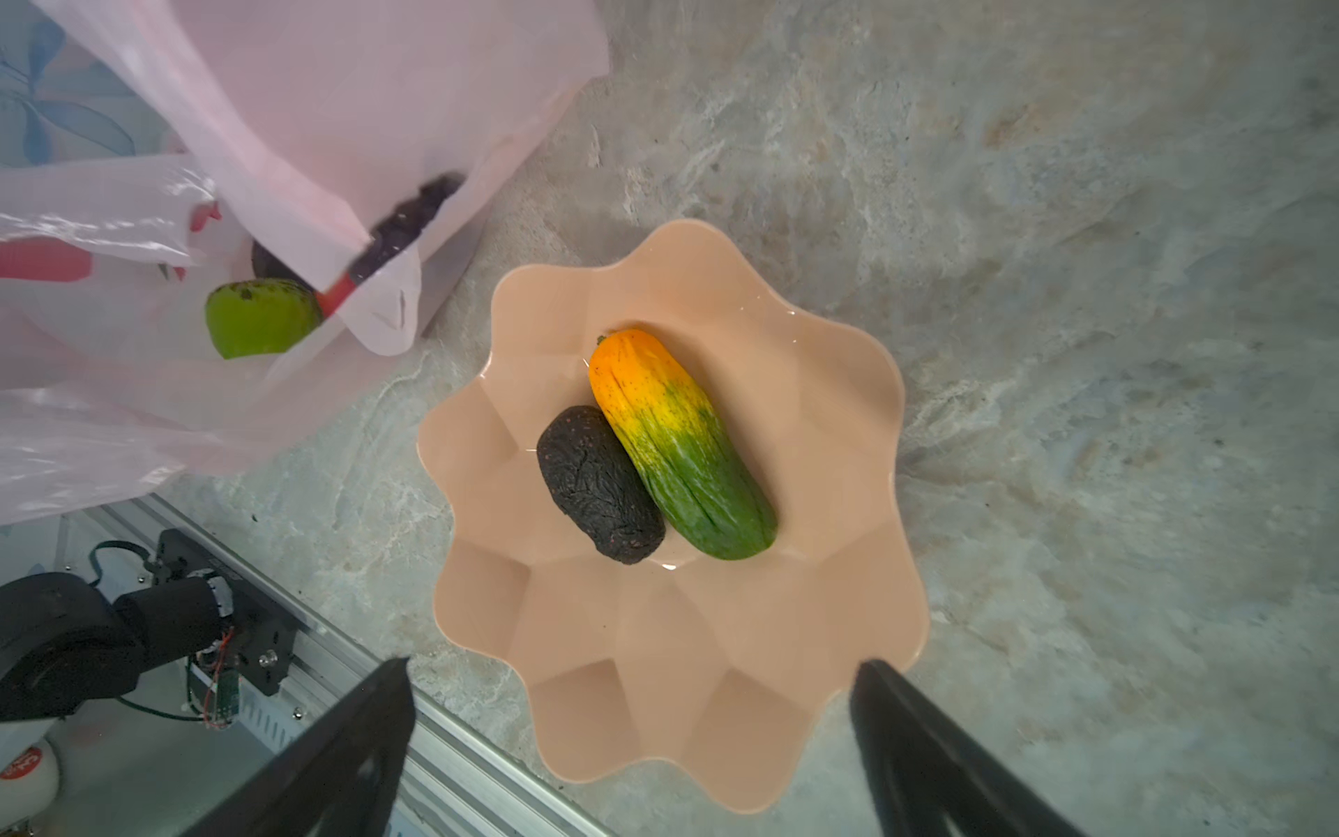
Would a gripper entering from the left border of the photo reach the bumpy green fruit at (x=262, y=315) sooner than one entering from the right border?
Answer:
yes
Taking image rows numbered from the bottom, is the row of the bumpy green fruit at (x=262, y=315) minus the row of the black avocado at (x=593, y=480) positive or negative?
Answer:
positive
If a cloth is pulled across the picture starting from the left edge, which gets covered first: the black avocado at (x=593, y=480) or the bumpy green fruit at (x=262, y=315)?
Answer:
the bumpy green fruit
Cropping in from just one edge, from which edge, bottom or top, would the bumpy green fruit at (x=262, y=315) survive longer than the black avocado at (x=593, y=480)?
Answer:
bottom
